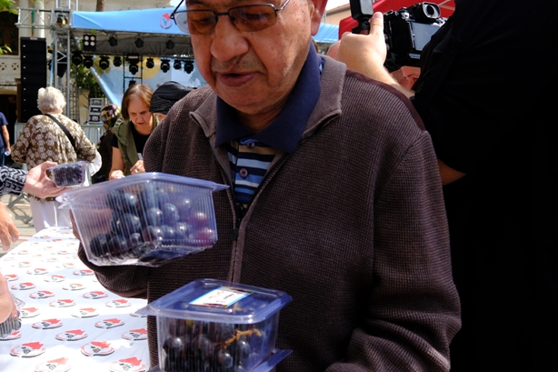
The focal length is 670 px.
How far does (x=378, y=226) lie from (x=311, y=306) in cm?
17

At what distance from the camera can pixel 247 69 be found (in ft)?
3.53

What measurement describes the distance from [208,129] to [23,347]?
165 centimetres

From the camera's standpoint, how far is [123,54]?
13477 mm

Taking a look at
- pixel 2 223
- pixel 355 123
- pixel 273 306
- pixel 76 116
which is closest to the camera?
pixel 273 306

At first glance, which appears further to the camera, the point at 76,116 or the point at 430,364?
the point at 76,116

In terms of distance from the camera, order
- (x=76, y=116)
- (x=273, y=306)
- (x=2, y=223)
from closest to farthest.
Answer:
(x=273, y=306), (x=2, y=223), (x=76, y=116)

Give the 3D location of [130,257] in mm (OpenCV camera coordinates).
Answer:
(-242, 117, 1068)

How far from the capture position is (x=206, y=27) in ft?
3.50

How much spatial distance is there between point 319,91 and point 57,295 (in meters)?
2.46

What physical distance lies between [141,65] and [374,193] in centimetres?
1340

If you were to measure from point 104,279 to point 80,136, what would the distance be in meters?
5.75

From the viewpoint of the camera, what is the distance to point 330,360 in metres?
1.08

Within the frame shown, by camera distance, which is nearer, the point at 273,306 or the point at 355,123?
the point at 273,306

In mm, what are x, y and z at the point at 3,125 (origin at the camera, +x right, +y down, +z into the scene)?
(-6240, -1358, 14729)

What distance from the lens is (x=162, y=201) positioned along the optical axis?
1.06 m

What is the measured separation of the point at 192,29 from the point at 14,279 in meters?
2.76

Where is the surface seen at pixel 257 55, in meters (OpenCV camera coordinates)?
(-0.03, -0.21, 1.06)

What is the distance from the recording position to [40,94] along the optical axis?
22.2 feet

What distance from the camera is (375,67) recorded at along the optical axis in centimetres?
131

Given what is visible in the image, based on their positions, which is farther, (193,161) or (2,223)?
(2,223)

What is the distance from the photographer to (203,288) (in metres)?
0.97

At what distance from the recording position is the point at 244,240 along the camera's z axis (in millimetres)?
1090
